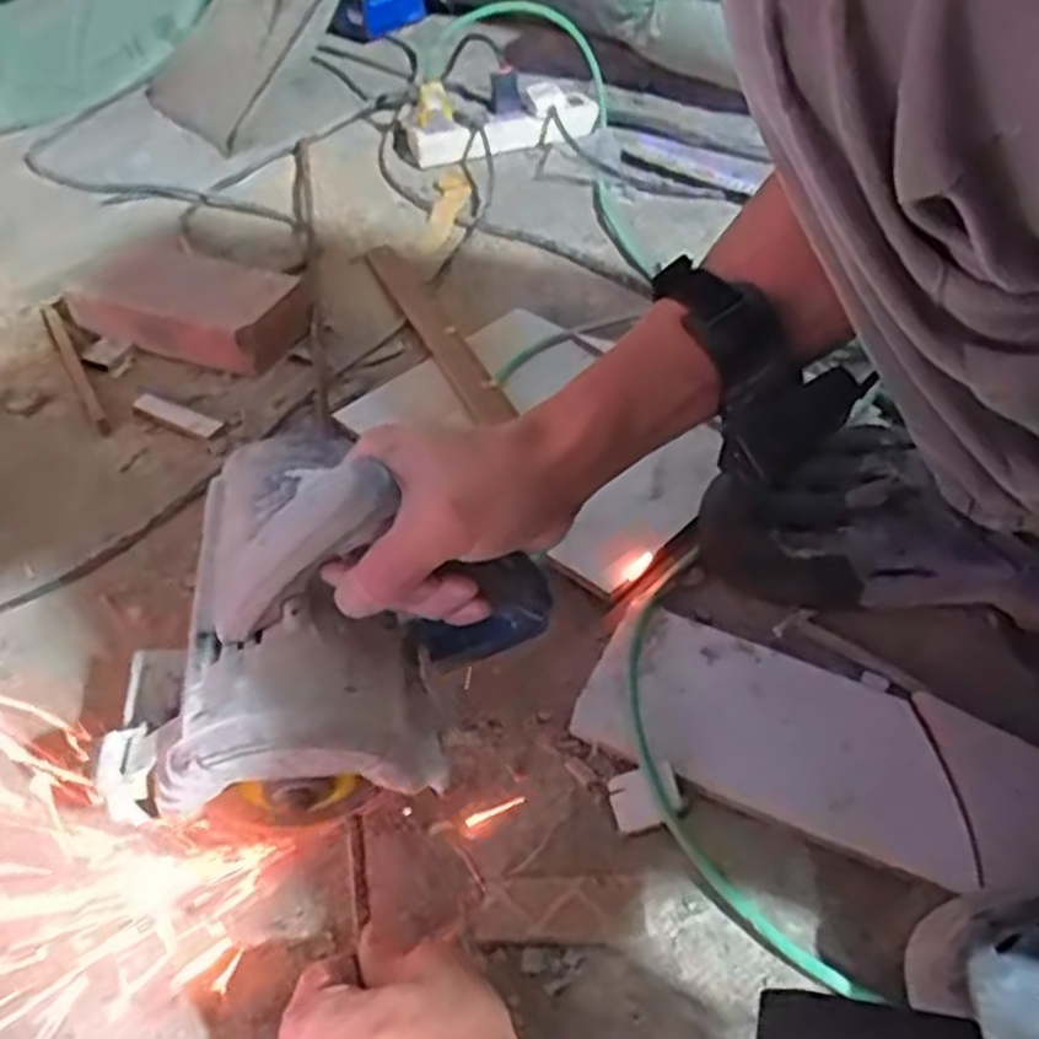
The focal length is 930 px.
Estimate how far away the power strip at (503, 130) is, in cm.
107.1
